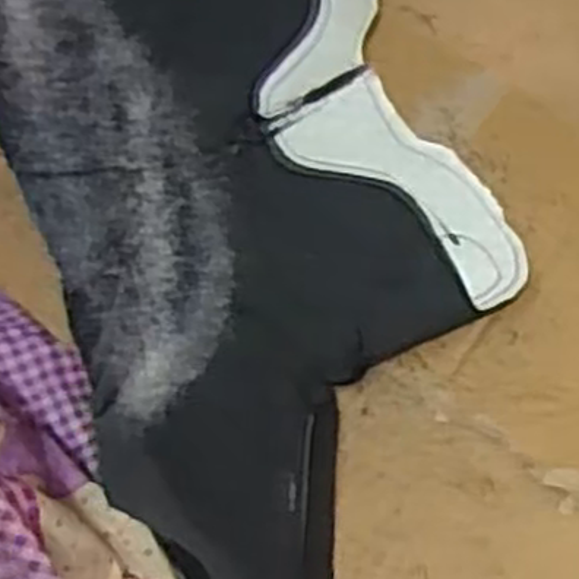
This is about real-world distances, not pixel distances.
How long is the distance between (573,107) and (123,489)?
284mm

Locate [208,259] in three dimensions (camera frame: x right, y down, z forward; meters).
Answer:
(-0.037, -0.014, 0.499)

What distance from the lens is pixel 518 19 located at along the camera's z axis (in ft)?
1.830

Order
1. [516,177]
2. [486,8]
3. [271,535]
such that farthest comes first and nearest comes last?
[486,8] → [516,177] → [271,535]

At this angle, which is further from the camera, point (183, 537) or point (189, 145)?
point (189, 145)

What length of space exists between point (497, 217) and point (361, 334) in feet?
0.271

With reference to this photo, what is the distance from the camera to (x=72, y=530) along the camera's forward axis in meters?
0.504

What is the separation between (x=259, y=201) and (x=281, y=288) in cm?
4.5

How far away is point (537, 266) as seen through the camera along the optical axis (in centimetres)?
49.5

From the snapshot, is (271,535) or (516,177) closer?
(271,535)

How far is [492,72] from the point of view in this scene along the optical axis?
1.749 feet

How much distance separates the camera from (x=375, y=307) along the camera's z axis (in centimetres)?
47.4

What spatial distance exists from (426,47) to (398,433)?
0.202 meters

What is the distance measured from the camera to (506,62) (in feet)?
1.786

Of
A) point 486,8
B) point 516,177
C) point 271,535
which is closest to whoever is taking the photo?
point 271,535

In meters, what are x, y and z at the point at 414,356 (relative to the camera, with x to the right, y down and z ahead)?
(0.057, 0.030, 0.484)

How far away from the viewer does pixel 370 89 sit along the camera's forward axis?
20.11 inches

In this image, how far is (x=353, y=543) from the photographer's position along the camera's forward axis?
0.462 metres

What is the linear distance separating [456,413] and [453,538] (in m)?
0.056

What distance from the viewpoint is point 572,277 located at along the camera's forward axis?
1.612 feet

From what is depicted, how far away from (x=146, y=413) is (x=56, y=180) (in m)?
0.118

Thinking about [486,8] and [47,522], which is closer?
[47,522]

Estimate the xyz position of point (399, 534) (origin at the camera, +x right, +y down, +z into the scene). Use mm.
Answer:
(48, 106, 461)
